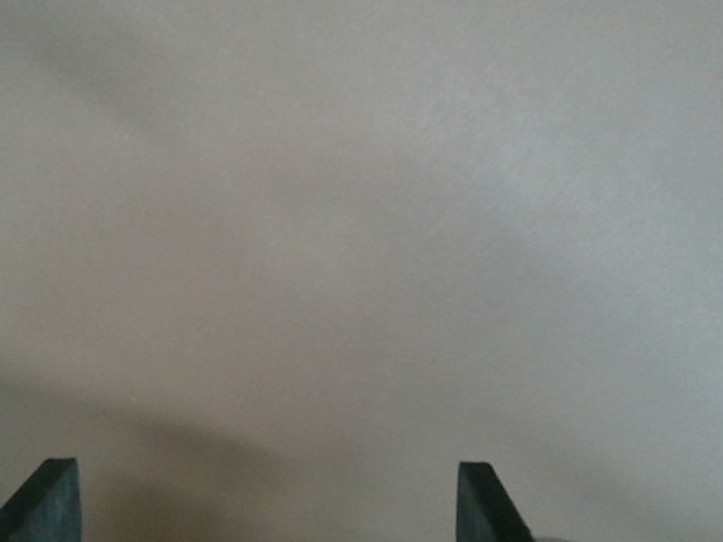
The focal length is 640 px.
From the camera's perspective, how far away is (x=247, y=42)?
32.1cm

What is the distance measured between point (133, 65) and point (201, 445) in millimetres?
245

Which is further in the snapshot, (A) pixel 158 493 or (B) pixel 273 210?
(A) pixel 158 493

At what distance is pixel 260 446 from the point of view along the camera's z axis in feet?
1.41

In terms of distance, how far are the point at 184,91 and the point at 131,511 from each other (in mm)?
290

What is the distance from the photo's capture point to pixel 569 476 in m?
0.48

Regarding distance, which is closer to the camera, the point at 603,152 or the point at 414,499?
the point at 603,152

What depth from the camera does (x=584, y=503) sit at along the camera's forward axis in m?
0.50

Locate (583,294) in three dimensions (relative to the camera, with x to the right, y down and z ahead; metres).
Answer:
(0.139, 0.015, 0.419)

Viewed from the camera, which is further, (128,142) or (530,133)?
(530,133)

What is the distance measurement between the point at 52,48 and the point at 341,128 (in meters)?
0.15

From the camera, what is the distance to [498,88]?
354 millimetres

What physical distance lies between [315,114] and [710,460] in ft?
1.29

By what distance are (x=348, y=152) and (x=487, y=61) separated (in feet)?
0.29

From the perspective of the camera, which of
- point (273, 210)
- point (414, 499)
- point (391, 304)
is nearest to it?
point (273, 210)

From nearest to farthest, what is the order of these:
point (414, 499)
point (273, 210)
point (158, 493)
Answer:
point (273, 210) < point (158, 493) < point (414, 499)

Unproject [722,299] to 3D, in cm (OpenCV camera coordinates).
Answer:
(23.5, 1.9, 43.8)

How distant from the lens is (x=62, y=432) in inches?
15.73

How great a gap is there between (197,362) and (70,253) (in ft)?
0.33

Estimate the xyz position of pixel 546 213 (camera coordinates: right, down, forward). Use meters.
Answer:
(0.109, -0.034, 0.391)

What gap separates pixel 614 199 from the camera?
39.4 cm

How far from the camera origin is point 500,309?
413 mm

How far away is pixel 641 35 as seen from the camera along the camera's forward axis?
1.163ft
